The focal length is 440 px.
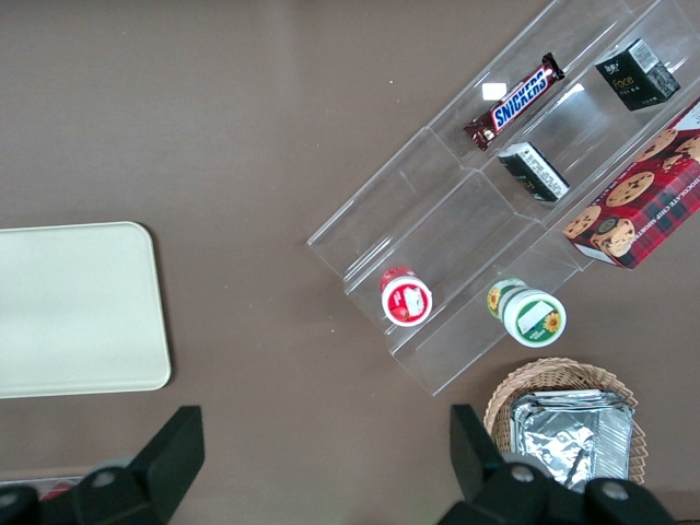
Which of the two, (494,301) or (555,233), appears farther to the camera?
(555,233)

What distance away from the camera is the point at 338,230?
2.019ft

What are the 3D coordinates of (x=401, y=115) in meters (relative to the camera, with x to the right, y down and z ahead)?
(0.061, -0.195, 0.588)

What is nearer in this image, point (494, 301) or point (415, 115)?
point (494, 301)

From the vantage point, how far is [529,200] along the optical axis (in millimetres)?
598

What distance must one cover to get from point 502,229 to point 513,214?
2.4 cm

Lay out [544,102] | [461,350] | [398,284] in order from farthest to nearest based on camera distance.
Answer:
[461,350] → [544,102] → [398,284]

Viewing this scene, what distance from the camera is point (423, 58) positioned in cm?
57.6

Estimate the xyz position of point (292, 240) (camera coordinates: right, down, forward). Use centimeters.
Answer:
(-9.2, -2.7, 62.1)

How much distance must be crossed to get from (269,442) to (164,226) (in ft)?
1.186

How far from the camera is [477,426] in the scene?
12.1 cm

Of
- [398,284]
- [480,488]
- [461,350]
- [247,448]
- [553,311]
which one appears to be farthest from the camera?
[247,448]

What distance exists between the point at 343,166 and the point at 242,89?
0.558 feet

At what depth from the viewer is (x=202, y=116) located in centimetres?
59.2

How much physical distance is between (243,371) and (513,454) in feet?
1.333

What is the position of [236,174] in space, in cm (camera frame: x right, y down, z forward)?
(-16.7, -11.8, 60.5)

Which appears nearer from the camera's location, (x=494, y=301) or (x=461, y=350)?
(x=494, y=301)

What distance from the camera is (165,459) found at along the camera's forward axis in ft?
0.377

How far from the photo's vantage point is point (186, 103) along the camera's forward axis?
590mm

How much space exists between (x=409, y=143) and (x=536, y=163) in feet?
0.606

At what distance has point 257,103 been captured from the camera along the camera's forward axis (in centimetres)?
58.7

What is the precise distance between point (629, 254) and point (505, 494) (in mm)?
383

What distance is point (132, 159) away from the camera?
60.4 centimetres
